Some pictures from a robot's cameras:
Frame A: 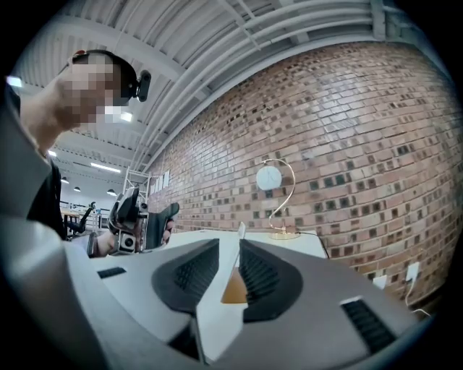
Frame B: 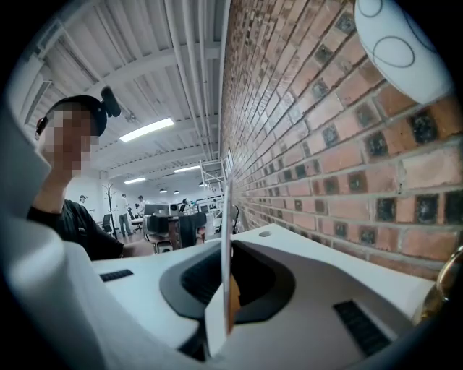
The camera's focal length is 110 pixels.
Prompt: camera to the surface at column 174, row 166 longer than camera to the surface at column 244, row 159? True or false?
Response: True

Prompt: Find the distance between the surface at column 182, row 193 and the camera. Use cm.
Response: 436.9

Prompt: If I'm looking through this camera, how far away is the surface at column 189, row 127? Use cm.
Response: 244.1

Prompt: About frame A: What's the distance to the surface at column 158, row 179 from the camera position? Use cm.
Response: 205.3

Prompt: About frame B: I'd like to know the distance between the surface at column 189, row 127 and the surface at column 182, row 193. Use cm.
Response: 283.3

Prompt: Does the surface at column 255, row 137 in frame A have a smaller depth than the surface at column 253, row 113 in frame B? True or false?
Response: False

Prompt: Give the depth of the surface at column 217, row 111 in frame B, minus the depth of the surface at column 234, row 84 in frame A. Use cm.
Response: 122.3

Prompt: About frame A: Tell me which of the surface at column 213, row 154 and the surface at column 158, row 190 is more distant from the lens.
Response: surface at column 158, row 190

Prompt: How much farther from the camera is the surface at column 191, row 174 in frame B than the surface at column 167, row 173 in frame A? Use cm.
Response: 265.3

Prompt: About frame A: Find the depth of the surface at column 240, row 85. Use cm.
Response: 104.0

